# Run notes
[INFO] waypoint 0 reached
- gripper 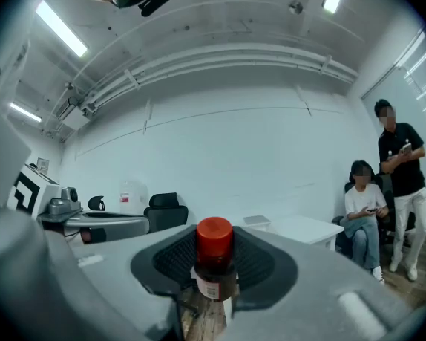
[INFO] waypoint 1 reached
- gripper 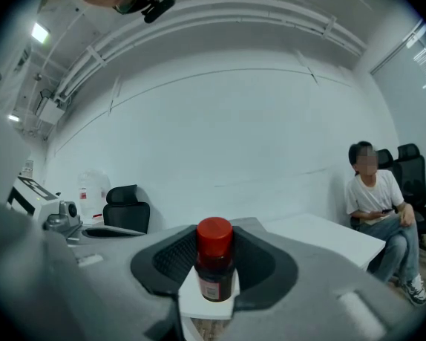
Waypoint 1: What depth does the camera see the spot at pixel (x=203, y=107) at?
about 88 cm
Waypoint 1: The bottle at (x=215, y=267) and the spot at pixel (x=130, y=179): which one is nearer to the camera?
the bottle at (x=215, y=267)
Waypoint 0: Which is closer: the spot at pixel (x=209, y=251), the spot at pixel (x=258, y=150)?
the spot at pixel (x=209, y=251)
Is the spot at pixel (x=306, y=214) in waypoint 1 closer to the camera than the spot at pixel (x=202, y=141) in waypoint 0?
yes
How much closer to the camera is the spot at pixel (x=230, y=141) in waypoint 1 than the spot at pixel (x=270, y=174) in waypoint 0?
34 cm
